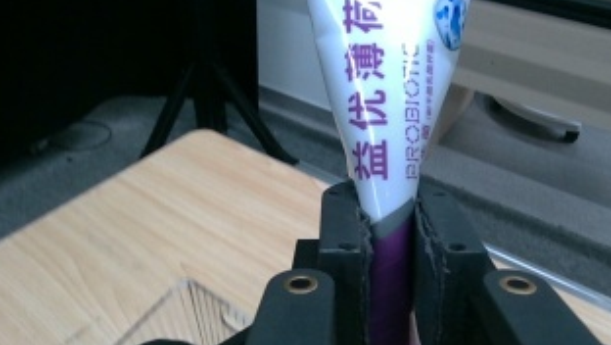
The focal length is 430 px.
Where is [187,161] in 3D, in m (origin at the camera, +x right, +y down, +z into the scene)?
(-0.144, -0.013, 0.538)

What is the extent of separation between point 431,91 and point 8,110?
158.3 cm

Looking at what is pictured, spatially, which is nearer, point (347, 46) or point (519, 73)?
point (347, 46)

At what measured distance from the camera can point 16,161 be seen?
1.537 m

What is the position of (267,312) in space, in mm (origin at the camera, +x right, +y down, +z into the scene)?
(-6, 21, 65)

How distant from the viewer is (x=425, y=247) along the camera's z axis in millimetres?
82

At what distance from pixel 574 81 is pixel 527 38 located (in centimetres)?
17.8

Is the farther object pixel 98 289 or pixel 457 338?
pixel 98 289

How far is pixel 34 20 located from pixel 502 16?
52.29 inches

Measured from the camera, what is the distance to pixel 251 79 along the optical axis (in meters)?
1.514

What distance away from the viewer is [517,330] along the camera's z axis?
0.057m

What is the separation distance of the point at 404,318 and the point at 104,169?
1.584 m

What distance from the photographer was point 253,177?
517 millimetres

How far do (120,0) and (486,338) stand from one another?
1.629 meters

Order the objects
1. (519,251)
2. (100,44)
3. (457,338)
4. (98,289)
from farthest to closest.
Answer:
1. (100,44)
2. (519,251)
3. (98,289)
4. (457,338)

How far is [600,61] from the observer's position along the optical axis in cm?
107.2

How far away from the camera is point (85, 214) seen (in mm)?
465

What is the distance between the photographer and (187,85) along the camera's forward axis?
4.908 feet

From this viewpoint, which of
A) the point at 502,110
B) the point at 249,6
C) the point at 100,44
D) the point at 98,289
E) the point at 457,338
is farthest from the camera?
the point at 502,110

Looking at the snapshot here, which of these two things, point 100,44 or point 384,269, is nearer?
point 384,269

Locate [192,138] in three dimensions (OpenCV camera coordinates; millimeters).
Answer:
(-147, -45, 579)

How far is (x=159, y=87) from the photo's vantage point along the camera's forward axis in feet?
5.669

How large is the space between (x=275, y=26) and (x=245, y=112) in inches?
15.00
